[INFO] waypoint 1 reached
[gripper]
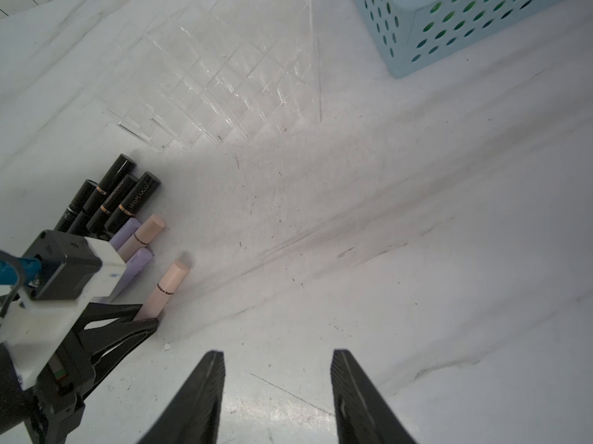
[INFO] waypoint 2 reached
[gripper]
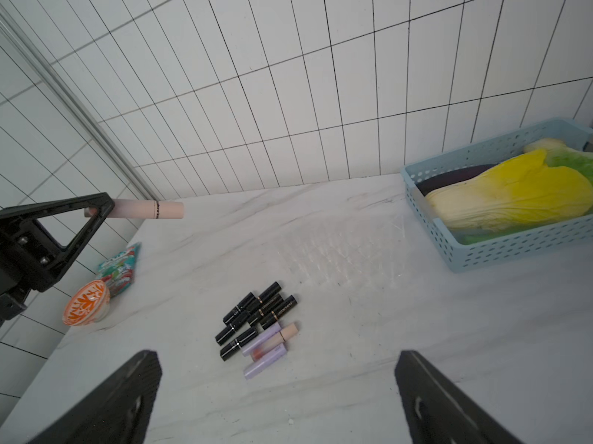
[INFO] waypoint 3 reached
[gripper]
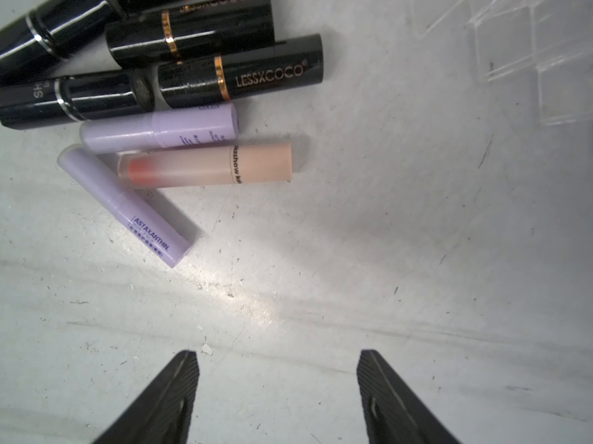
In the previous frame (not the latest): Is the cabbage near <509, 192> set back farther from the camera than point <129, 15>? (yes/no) no
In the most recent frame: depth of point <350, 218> 15 centimeters
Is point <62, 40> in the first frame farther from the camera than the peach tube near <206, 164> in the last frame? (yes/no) yes
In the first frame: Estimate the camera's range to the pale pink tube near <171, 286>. 26 centimeters
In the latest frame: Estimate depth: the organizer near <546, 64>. 14 centimeters
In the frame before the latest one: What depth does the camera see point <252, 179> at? 78 centimeters
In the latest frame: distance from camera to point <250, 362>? 17 centimeters
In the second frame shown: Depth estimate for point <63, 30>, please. 56 centimeters
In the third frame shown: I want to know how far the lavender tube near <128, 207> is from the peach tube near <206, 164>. 5 centimeters
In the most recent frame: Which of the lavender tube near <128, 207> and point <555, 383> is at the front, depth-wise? the lavender tube near <128, 207>
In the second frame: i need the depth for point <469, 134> 57 centimeters
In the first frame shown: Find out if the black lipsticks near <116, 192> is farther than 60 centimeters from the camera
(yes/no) no
